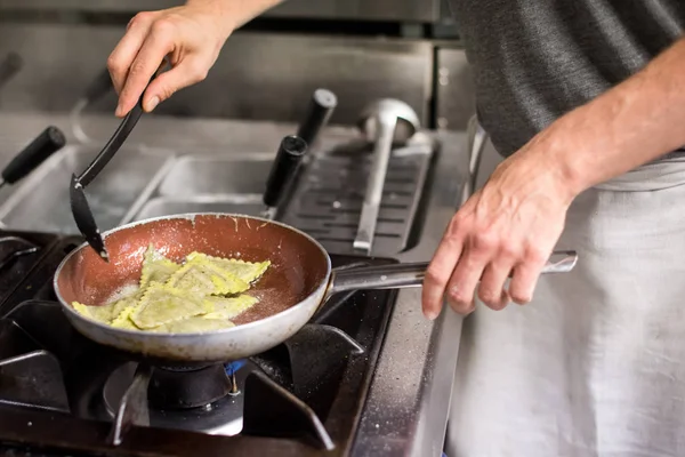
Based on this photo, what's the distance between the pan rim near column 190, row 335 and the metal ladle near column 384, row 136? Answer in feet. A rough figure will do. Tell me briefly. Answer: ~2 feet
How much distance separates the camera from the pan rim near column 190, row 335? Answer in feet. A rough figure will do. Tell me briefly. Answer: 4 feet from the camera.
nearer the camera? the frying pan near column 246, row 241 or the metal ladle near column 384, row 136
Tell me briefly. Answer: It looks like the frying pan is nearer.
